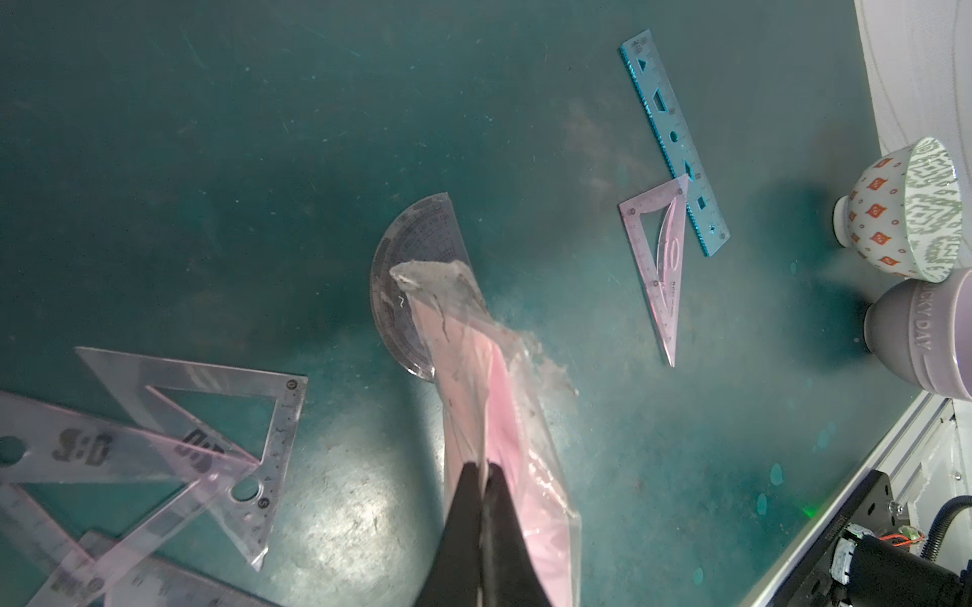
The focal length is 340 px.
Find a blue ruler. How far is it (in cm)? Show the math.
Pixel: (639, 51)
Edge pixels: (633, 38), (718, 248)
Apparent size = √((718 − 633)² + (248 − 38)²) = 227 px
Real size ≈ 15.7 cm
Depth = focal length × real size ÷ apparent size = 340 × 15.7 ÷ 227 = 23.5 cm
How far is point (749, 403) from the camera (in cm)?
27.9
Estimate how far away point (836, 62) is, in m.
0.339
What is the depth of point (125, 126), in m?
0.131
